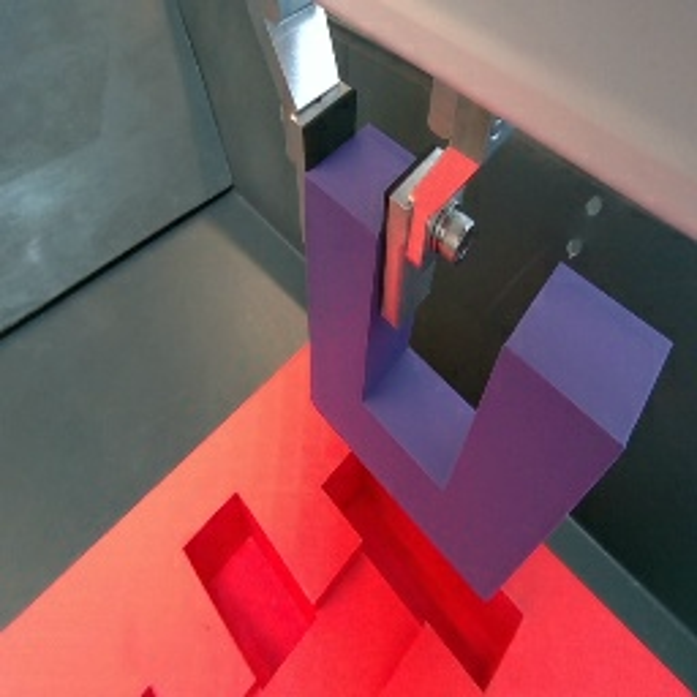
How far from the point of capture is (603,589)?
0.254 metres

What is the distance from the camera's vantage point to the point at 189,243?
0.411 meters

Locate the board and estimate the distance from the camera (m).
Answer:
[235,450], 0.241 m

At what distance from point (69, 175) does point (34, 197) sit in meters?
0.032

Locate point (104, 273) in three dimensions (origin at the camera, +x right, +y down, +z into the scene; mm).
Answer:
(-219, -52, 391)

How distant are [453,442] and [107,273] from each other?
13.85 inches

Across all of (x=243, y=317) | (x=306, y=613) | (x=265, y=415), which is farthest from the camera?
(x=243, y=317)

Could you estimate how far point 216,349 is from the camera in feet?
1.135

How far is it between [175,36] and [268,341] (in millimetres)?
270

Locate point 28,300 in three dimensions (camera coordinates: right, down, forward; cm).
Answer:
(-26.6, -3.0, 35.9)

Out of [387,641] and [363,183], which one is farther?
[387,641]

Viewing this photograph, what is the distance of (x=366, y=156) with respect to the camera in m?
0.139

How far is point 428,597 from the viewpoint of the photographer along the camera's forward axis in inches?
9.64

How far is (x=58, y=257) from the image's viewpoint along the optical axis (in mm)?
371

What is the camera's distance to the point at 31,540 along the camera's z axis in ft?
0.882

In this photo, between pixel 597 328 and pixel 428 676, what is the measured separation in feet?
0.455

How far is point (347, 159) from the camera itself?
138 millimetres

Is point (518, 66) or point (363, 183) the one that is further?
point (363, 183)
